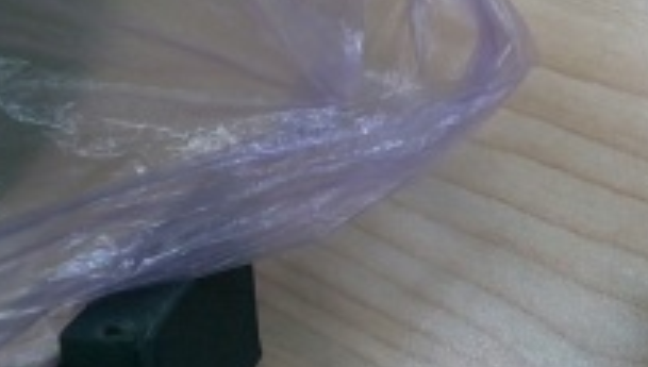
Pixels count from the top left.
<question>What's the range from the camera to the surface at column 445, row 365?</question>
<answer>The surface at column 445, row 365 appears at a camera distance of 10.5 cm.</answer>
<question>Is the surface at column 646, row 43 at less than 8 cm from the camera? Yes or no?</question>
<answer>No.</answer>
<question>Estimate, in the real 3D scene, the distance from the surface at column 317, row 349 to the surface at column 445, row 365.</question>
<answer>The 3D distance between the surface at column 317, row 349 and the surface at column 445, row 365 comes to 2.0 cm.</answer>
